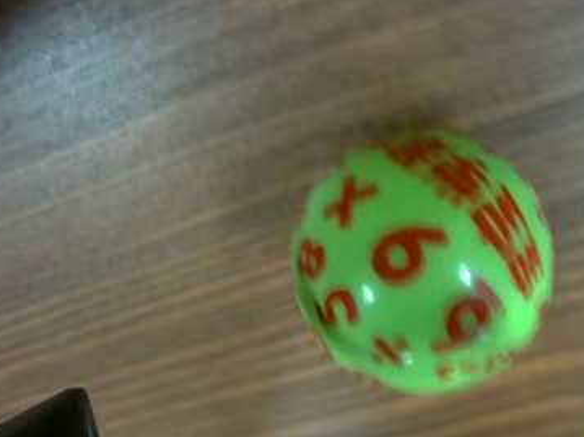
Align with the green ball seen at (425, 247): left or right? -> right
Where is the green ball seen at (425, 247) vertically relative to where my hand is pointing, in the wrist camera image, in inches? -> up 0.9
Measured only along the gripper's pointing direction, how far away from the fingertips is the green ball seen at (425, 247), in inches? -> 0.8
